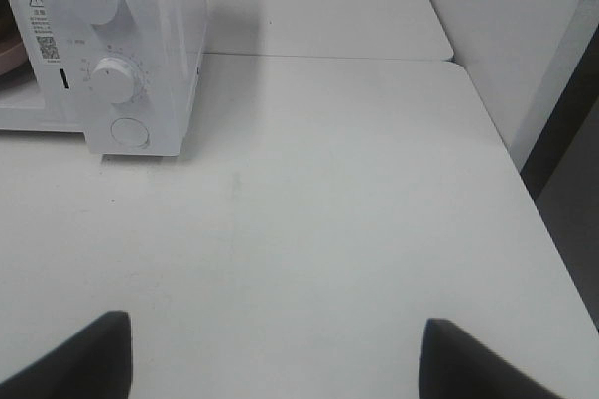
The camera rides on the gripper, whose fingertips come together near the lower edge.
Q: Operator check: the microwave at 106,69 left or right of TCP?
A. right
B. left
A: B
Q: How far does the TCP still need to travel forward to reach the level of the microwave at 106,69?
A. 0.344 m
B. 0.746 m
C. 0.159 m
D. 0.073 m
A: A
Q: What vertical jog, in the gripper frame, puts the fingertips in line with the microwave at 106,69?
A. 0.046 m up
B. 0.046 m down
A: A
